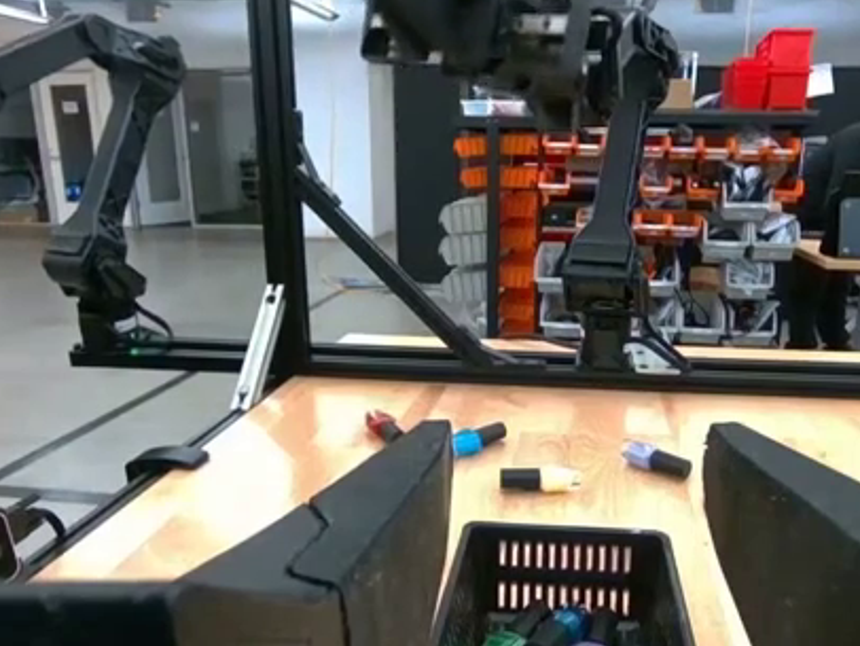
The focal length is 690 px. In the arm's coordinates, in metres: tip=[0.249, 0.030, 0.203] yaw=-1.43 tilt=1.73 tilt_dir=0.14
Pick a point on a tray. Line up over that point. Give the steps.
Tray: pixel (556, 579)
Spot straight below the gripper: below the image
Gap right in the image: about 0.020 m
Gap up in the image: about 0.246 m
Image right, in the arm's axes = (cos(yaw), sin(yaw)) = (cos(-1.43), sin(-1.43)) = (0.140, -0.990)
Image up, in the arm's axes = (-sin(yaw), cos(yaw)) = (0.990, 0.140)
Move = gap right * image right + gap up * image up = 0.020 * (0.140, -0.990) + 0.246 * (0.990, 0.140) = (0.246, 0.015) m
Goal = tip + move = (0.249, 0.030) + (0.246, 0.015) = (0.495, 0.045) m
Distance to move = sqrt(0.246^2 + 0.015^2) = 0.246 m
Lined up to begin with (within 0.02 m)? 0.246 >= 0.02, so no
